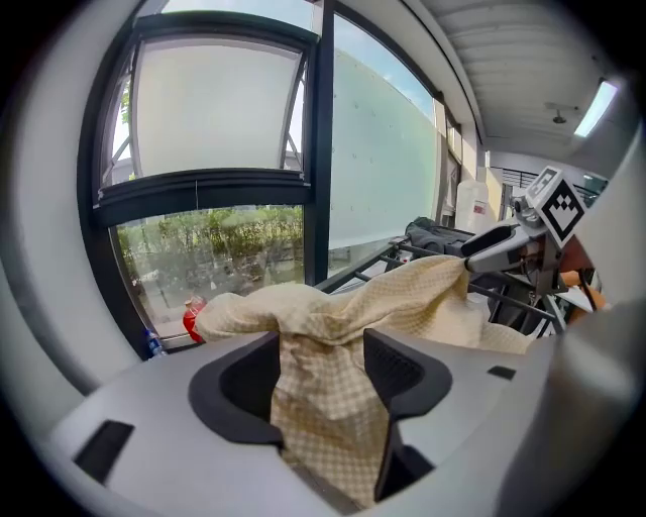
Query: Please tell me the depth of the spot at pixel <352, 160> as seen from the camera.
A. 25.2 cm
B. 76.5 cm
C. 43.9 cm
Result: B
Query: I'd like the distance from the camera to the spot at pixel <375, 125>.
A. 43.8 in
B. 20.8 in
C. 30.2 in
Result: C
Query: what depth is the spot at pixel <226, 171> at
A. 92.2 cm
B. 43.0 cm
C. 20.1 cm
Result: B
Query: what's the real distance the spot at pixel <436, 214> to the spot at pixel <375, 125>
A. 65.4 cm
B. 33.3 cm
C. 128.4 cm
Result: C
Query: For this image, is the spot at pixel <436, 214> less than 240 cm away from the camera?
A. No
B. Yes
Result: B
